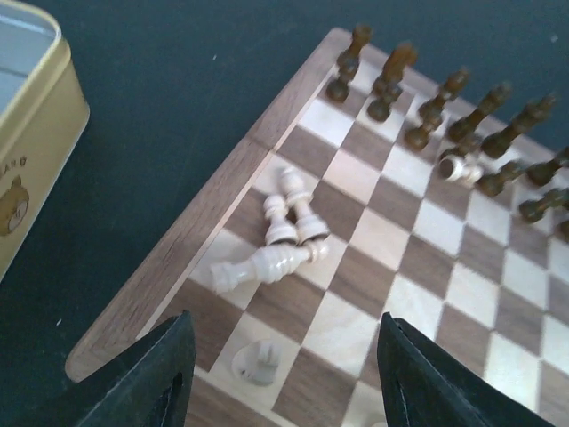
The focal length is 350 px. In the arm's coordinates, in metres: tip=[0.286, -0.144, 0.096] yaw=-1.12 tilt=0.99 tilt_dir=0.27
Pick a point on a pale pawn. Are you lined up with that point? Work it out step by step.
Pale pawn: pixel (311, 226)
Going straight down, the gripper lands at: (248, 363)
Gap right in the image: about 0.026 m
Gap up in the image: about 0.062 m
Image right, in the arm's axes = (cos(yaw), sin(yaw)) = (cos(-1.12), sin(-1.12)) = (0.436, -0.900)
Image up, in the arm's axes = (-sin(yaw), cos(yaw)) = (0.900, 0.436)
Move = gap right * image right + gap up * image up = 0.026 * (0.436, -0.900) + 0.062 * (0.900, 0.436) = (0.067, 0.004) m
New position = tip + move = (0.286, -0.144) + (0.067, 0.004) = (0.353, -0.140) m
Length of the move = sqrt(0.067^2 + 0.004^2) = 0.067 m
Lined up (within 0.02 m)? 0.067 >= 0.02, so no
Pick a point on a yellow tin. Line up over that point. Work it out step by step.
Yellow tin: pixel (44, 108)
Going straight down, the gripper lands at: (248, 363)
Gap right in the image: about -0.107 m
Gap up in the image: about 0.105 m
Image right, in the arm's axes = (cos(yaw), sin(yaw)) = (cos(-1.12), sin(-1.12)) = (0.436, -0.900)
Image up, in the arm's axes = (-sin(yaw), cos(yaw)) = (0.900, 0.436)
Move = gap right * image right + gap up * image up = -0.107 * (0.436, -0.900) + 0.105 * (0.900, 0.436) = (0.048, 0.142) m
New position = tip + move = (0.286, -0.144) + (0.048, 0.142) = (0.334, -0.002) m
Length of the move = sqrt(0.048^2 + 0.142^2) = 0.150 m
Already lined up (within 0.02 m)? 0.150 >= 0.02, so no
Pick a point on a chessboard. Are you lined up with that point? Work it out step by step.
Chessboard: pixel (429, 251)
Going straight down, the gripper lands at: (248, 363)
Gap right in the image: about 0.102 m
Gap up in the image: about 0.063 m
Image right, in the arm's axes = (cos(yaw), sin(yaw)) = (cos(-1.12), sin(-1.12)) = (0.436, -0.900)
Image up, in the arm's axes = (-sin(yaw), cos(yaw)) = (0.900, 0.436)
Move = gap right * image right + gap up * image up = 0.102 * (0.436, -0.900) + 0.063 * (0.900, 0.436) = (0.101, -0.064) m
New position = tip + move = (0.286, -0.144) + (0.101, -0.064) = (0.387, -0.208) m
Length of the move = sqrt(0.101^2 + (-0.064)^2) = 0.120 m
Lined up (within 0.02 m)? 0.120 >= 0.02, so no
